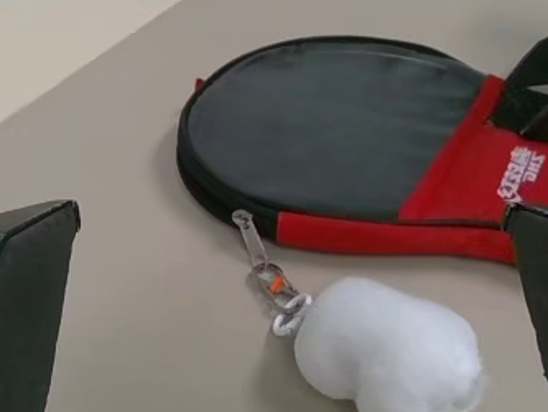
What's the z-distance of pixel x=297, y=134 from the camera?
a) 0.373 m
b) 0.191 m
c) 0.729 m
a)
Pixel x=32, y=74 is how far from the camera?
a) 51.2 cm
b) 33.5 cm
a)
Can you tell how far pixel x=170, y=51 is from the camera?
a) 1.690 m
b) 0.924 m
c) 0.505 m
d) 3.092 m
c)
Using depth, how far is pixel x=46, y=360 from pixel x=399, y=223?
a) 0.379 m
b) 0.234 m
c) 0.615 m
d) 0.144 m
b)
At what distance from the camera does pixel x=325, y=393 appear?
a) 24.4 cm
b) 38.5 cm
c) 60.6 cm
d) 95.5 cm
a)
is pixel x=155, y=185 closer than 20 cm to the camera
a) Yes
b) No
b)
